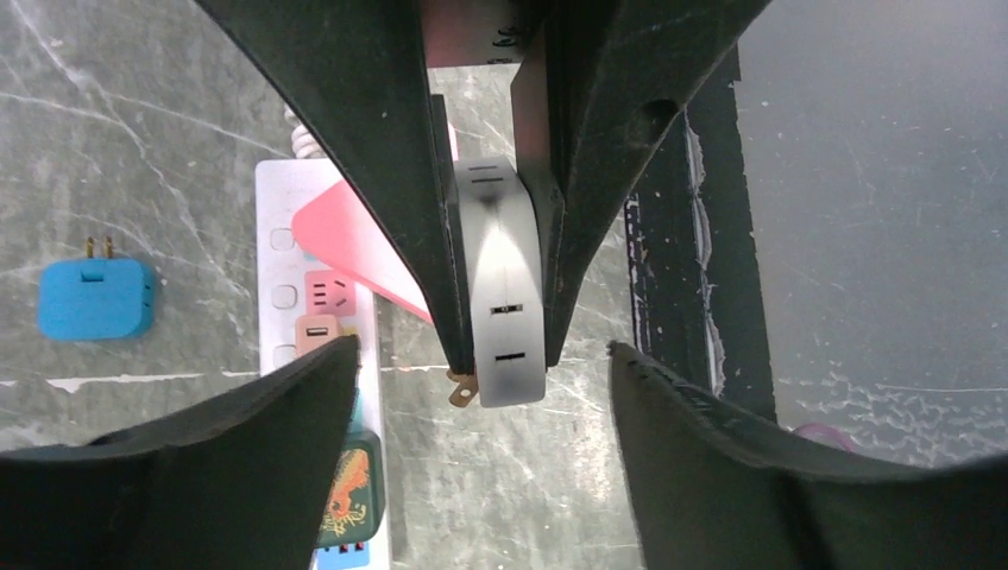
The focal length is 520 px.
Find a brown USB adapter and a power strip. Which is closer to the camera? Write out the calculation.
Brown USB adapter: pixel (316, 327), depth ≈ 31.5 cm
Power strip: pixel (302, 290), depth ≈ 36.2 cm
Comparison: 31.5 < 36.2
Answer: brown USB adapter
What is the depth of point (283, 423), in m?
0.099
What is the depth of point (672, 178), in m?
0.452
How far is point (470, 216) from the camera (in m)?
0.112
